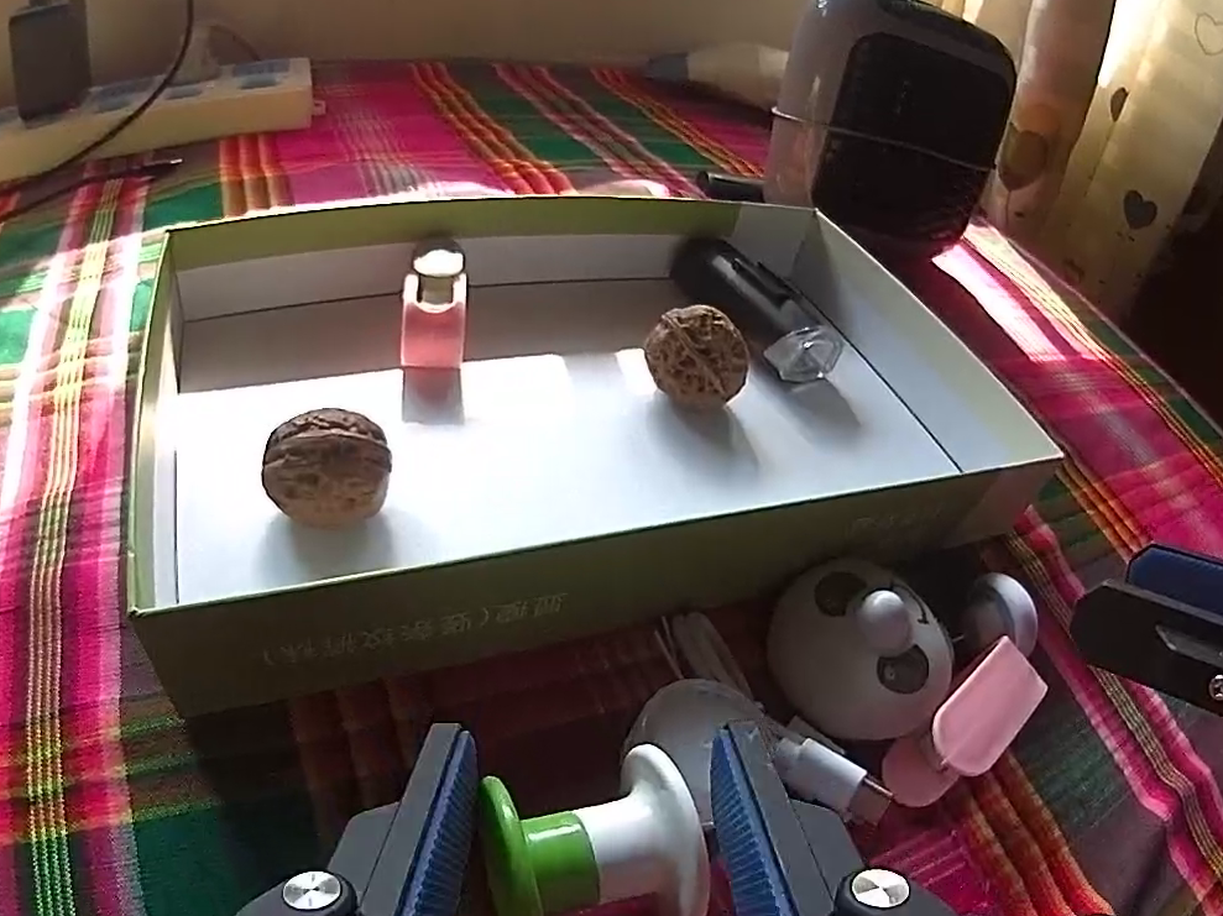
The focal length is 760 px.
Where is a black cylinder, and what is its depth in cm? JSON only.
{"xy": [748, 298], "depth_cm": 24.3}
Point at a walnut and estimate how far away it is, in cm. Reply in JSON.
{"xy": [328, 483], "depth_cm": 15.8}
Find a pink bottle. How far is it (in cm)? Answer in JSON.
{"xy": [435, 323], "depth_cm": 20.3}
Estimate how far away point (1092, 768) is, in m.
0.168
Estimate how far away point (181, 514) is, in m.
0.165
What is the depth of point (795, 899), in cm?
7.6
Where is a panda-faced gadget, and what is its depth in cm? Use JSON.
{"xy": [860, 657], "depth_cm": 15.7}
